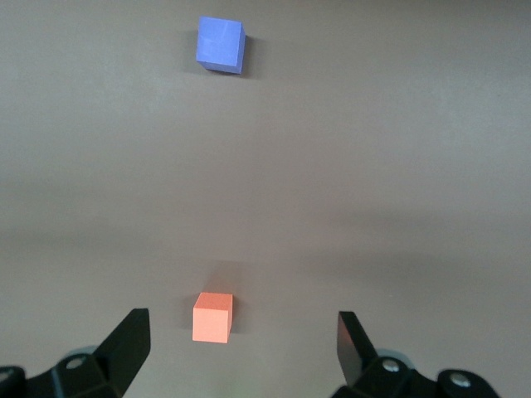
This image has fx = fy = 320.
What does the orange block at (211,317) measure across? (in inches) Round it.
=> 3 inches
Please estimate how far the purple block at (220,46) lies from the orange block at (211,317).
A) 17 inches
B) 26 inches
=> A) 17 inches
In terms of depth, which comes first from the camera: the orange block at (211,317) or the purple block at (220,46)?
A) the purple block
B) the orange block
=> A) the purple block
